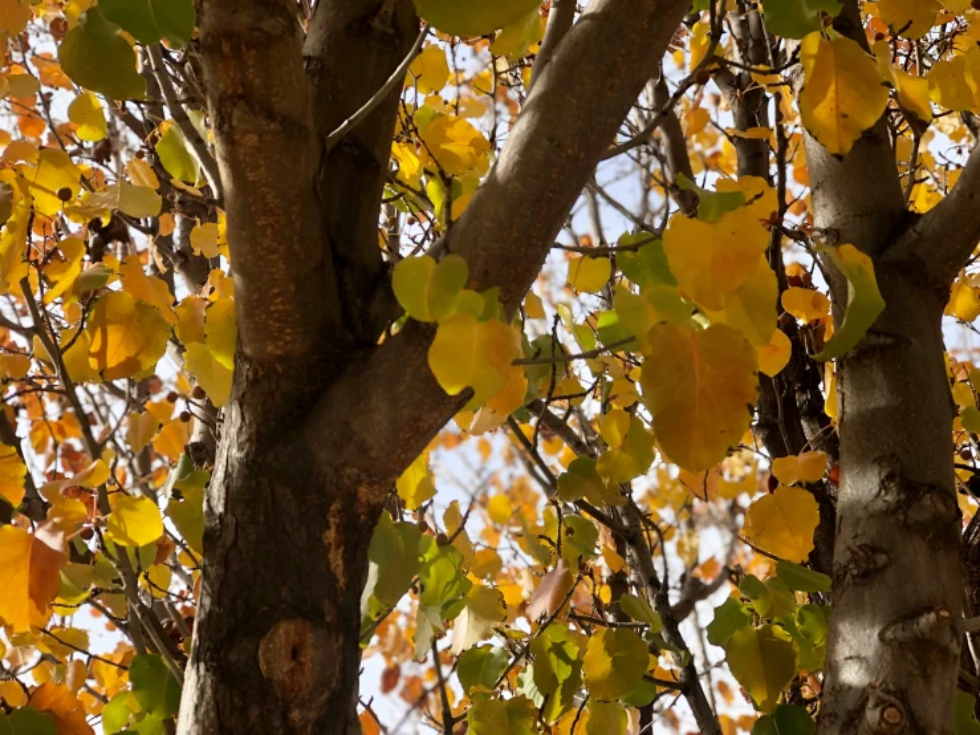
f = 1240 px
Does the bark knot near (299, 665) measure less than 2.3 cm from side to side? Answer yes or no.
no

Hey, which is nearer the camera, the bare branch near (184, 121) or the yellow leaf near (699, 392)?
The nearer one is the yellow leaf.

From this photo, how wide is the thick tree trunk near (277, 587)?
My estimate is 10.0 cm.

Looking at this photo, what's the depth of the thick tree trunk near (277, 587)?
It's roughly 77.7 cm from the lens.

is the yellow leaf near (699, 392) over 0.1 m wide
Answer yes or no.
no

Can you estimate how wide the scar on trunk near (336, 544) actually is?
About 1.1 cm across.

